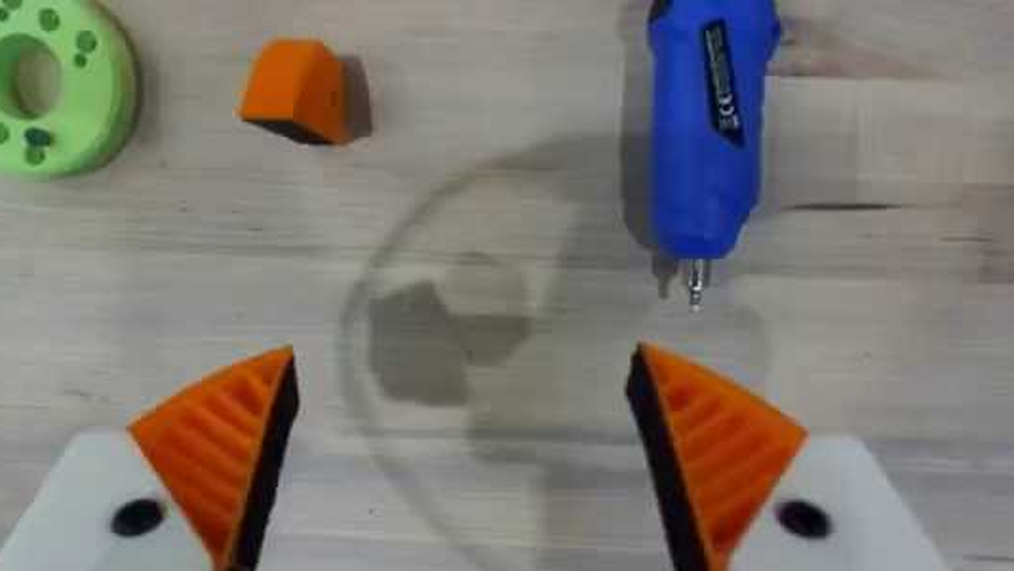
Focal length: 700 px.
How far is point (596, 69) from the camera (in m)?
0.33
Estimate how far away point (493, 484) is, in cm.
35.9
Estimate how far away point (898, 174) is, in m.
0.33
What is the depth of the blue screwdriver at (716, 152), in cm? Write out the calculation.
True size ≈ 4.4 cm
Edges: (651, 152), (760, 152)
Size in pixels = 760 − 651 = 109 px
Distance from the camera = focal length × true size ÷ size in pixels = 700 × 4.4 ÷ 109 = 28.3 cm
